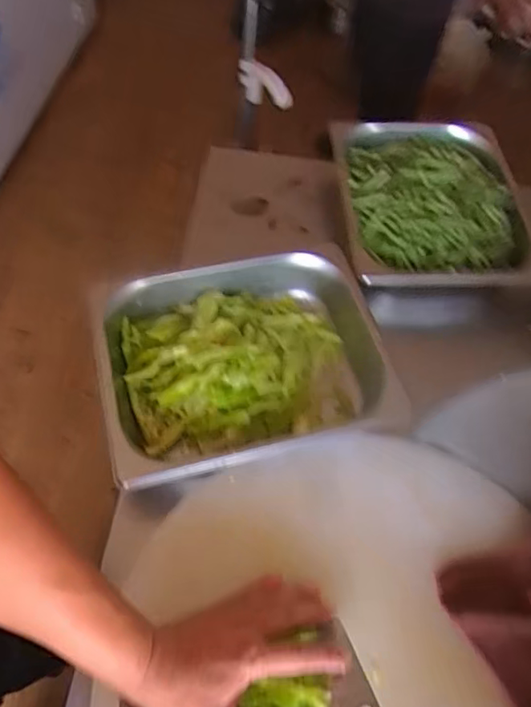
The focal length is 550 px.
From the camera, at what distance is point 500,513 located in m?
0.531

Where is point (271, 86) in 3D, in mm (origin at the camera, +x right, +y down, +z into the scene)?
(10, -449, 924)

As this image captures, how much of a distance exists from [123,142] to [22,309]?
2.465 feet

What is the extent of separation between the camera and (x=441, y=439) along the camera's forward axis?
55.7cm

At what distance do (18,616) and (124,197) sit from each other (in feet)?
5.803

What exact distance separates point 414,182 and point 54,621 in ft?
2.187

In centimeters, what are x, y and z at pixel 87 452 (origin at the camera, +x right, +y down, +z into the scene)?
(-46.4, 25.9, 143.5)

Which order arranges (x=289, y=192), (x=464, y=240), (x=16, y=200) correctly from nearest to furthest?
(x=464, y=240) → (x=289, y=192) → (x=16, y=200)

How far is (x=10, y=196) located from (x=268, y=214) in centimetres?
130.7

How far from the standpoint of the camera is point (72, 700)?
470 mm

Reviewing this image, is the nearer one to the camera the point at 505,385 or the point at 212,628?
the point at 212,628

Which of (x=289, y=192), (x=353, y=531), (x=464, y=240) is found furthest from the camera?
(x=289, y=192)

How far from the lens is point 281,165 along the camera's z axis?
2.889 ft

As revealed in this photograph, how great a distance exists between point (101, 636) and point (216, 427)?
0.251 m

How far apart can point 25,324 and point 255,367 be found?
46.11 inches

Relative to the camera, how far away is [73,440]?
1.440 m

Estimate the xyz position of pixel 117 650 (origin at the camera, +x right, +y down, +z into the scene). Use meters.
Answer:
(-0.106, 0.212, 0.392)

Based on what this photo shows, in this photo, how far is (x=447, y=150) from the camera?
791 mm

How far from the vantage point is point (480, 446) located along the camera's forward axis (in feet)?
1.767

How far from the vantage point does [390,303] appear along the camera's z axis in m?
0.777

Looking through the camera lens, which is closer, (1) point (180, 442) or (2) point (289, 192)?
(1) point (180, 442)

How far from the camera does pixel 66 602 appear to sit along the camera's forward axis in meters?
0.377
